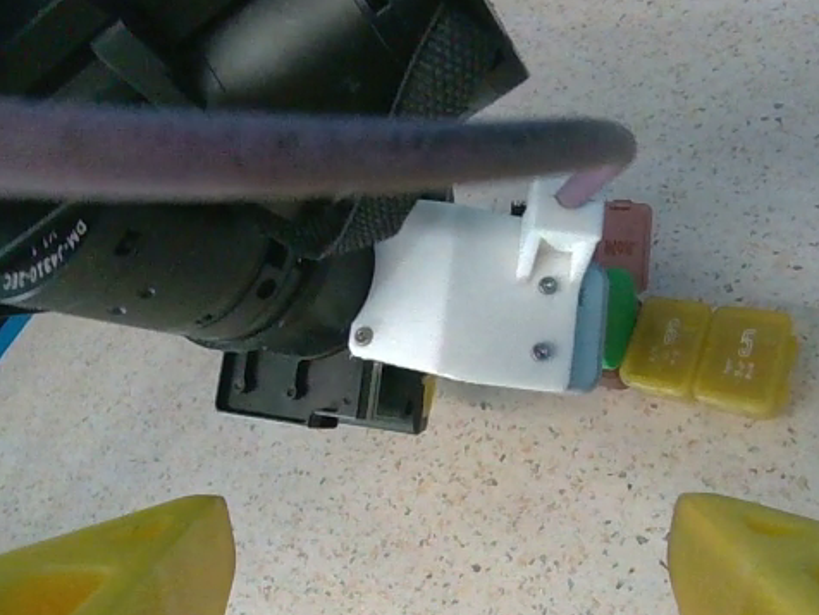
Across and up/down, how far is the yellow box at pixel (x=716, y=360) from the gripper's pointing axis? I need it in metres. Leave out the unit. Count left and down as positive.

(-0.102, 0.067)

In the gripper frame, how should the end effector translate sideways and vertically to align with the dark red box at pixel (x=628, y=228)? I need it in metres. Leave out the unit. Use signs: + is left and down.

(-0.079, 0.036)

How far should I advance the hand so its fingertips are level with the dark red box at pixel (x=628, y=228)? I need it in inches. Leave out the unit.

7.9

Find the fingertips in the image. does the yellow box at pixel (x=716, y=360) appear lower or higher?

higher

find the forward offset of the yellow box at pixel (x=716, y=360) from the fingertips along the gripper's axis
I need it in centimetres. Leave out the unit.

14.6

